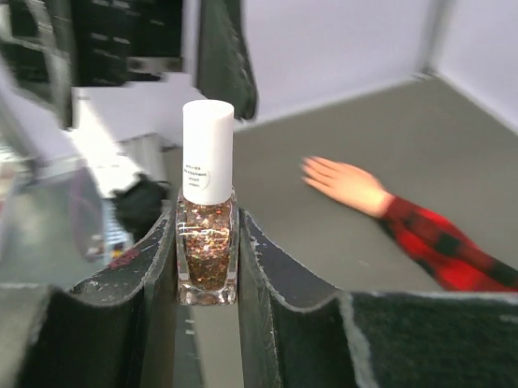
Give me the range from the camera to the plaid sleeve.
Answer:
55 centimetres
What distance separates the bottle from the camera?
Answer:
11 centimetres
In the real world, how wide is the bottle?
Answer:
2 centimetres
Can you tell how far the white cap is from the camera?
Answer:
10 centimetres
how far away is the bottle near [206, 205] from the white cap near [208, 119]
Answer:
3 centimetres
